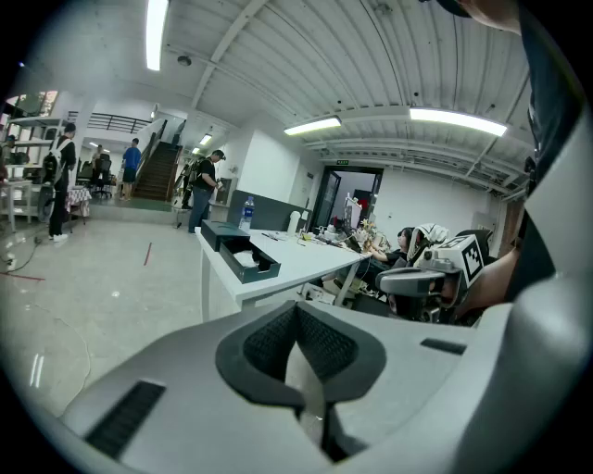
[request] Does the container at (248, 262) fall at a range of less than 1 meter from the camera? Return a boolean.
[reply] true
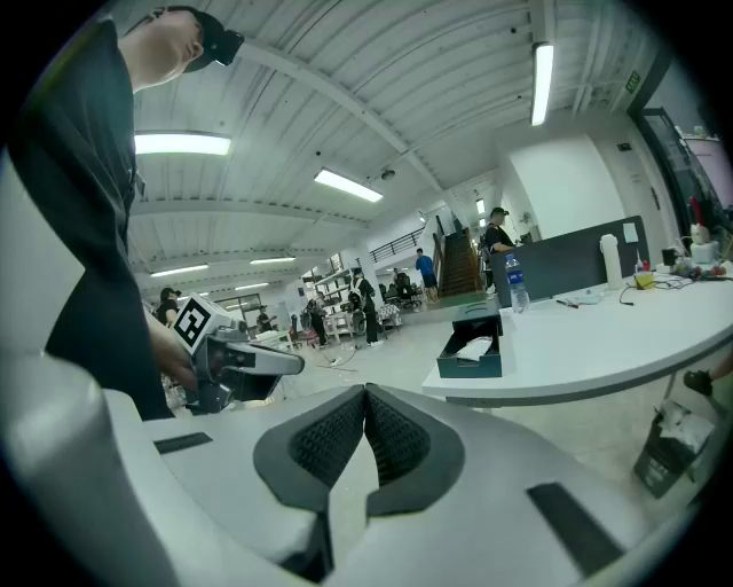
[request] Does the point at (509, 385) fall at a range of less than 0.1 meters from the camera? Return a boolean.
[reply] false
